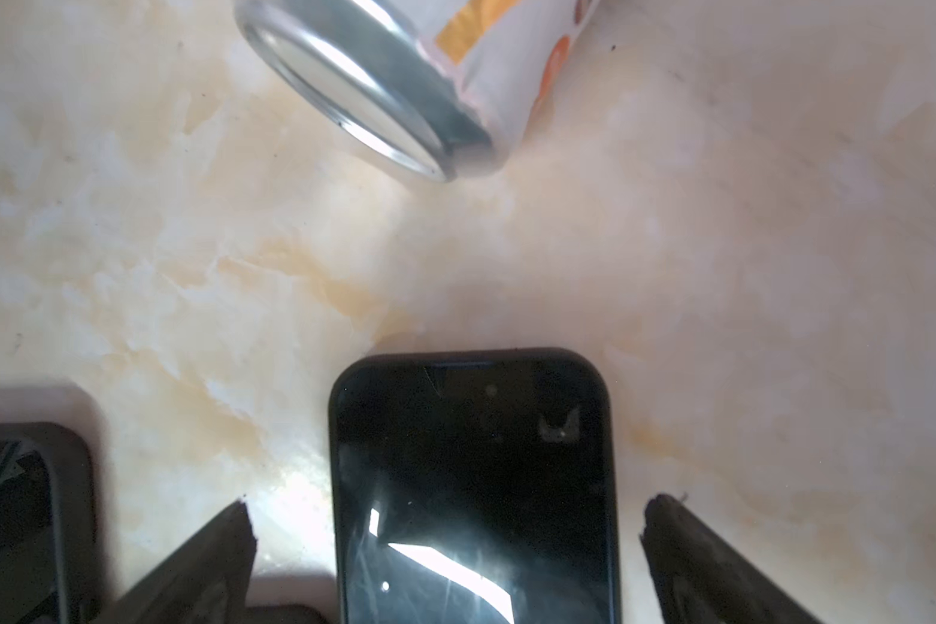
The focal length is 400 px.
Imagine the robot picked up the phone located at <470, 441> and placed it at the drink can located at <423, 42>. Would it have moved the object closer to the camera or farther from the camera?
closer
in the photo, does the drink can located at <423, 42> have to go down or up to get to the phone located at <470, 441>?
down
